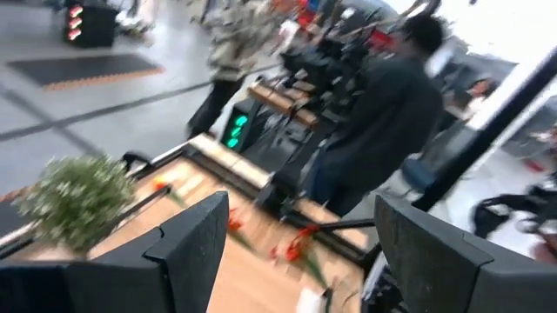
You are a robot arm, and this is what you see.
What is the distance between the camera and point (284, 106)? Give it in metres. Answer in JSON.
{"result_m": 1.809}

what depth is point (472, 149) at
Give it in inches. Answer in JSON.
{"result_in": 26.4}

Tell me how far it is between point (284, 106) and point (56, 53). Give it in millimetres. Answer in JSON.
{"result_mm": 2543}

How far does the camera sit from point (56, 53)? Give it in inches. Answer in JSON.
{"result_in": 108.7}

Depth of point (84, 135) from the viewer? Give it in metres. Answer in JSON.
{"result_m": 2.067}

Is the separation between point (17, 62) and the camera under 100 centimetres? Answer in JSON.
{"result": false}

